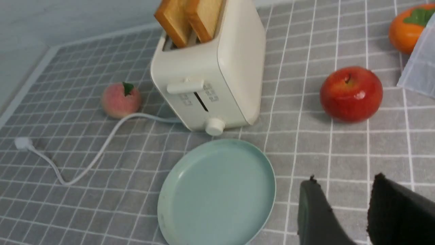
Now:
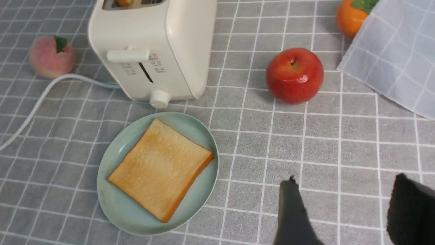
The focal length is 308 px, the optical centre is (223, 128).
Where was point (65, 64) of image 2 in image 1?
[132, 105]
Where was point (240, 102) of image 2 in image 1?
[295, 125]
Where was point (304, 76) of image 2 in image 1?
[361, 92]
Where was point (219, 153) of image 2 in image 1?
[276, 176]
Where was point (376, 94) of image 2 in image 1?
out of view
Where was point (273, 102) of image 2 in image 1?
[330, 123]
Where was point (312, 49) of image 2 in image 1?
[367, 68]
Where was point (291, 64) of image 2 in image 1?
[346, 81]
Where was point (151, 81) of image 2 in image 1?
[206, 110]
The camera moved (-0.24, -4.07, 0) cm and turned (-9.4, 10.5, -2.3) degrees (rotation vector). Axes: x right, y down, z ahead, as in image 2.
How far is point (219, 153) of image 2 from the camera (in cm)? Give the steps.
Match in image 1: (276, 176)
Lens distortion: small
Without the rotation = (276, 176) rotated by (9.4, -10.5, 2.3) degrees = (218, 126)
Parallax in y = 126 - 153 = -27 px
Pixels from centre = 126 - 128 = -2 px
Depth = (focal length × move down - pixels from centre × move ahead) / parallax = (308 × (-4.07) - (-2) × 0) / (-27) = (-1253.56 - 0) / (-27) = -1253.56 / (-27) = 46.4 cm
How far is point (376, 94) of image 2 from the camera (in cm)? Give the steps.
Match in image 1: out of view, so can't triangulate
Estimated depth ≈ 45.7 cm
